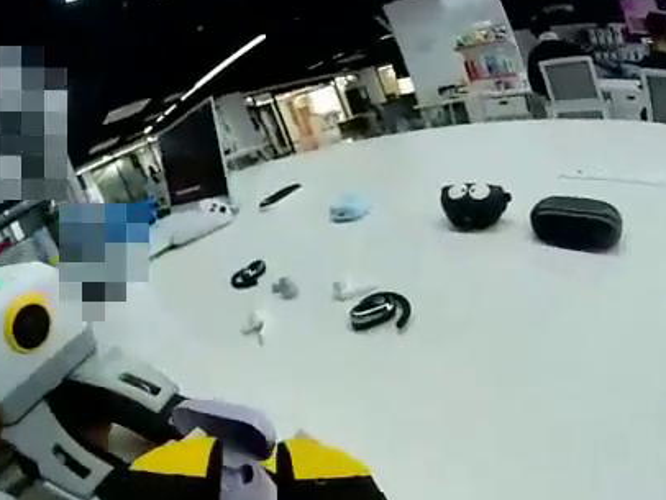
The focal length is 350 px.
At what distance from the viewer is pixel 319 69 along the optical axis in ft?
17.405

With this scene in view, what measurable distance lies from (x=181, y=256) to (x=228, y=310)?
0.914 feet

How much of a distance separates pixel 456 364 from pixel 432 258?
0.434ft

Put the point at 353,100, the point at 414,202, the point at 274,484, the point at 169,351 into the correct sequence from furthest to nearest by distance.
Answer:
1. the point at 353,100
2. the point at 414,202
3. the point at 169,351
4. the point at 274,484

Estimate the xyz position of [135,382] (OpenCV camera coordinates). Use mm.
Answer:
(-96, 66, 142)

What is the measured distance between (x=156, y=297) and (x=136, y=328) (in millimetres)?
75

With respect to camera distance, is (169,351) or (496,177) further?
(496,177)

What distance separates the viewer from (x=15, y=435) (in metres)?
0.083

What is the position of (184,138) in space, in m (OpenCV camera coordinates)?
(-0.355, -0.286, 0.774)

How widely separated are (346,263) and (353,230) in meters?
0.085

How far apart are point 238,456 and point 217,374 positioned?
119mm

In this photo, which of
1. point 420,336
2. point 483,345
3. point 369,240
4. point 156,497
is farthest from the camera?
point 369,240

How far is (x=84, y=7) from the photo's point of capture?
188.4 centimetres

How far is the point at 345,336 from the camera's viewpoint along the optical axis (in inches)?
9.03

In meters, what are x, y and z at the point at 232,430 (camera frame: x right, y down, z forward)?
(-0.036, 0.070, 0.116)

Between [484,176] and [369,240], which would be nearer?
[369,240]

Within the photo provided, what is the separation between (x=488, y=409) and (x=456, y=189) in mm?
241

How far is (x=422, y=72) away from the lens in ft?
14.312

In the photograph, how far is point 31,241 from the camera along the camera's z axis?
1.511 metres

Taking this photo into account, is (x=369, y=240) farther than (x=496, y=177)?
No

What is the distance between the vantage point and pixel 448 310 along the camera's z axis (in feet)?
0.738

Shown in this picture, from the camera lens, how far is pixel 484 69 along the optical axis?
3.083 metres

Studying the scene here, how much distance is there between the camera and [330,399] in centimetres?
17.9
